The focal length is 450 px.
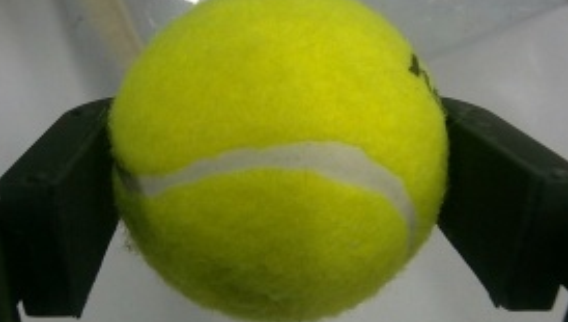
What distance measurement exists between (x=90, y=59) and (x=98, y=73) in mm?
11

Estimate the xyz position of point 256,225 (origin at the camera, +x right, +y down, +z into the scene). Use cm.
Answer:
(-0.5, 1.0, 7.2)

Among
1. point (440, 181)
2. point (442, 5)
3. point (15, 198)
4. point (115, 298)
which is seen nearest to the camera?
point (15, 198)

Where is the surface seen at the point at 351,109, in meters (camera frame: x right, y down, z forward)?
(0.011, -0.008, 0.073)

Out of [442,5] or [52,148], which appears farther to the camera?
[442,5]

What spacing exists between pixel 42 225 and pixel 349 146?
0.161 ft

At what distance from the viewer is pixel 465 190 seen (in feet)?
0.300

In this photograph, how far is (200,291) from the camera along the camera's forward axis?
80 mm

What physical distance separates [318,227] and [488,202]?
0.034 metres

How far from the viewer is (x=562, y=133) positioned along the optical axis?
25.4 centimetres

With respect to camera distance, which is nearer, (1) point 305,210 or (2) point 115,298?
(1) point 305,210

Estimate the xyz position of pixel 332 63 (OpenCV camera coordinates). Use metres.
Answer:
(0.008, -0.016, 0.073)

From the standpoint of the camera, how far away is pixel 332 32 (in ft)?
0.249

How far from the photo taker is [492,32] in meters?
0.262

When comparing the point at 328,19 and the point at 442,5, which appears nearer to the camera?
the point at 328,19

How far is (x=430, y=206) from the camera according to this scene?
8.6 centimetres

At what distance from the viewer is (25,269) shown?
6.9 cm

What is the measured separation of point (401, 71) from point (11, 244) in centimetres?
7.1

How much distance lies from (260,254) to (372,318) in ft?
0.594

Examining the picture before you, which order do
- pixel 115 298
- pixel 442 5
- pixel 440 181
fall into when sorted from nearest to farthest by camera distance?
pixel 440 181
pixel 115 298
pixel 442 5

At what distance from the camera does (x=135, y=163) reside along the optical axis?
0.077 metres

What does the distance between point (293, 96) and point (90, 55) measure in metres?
0.219

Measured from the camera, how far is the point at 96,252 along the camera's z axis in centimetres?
8.2
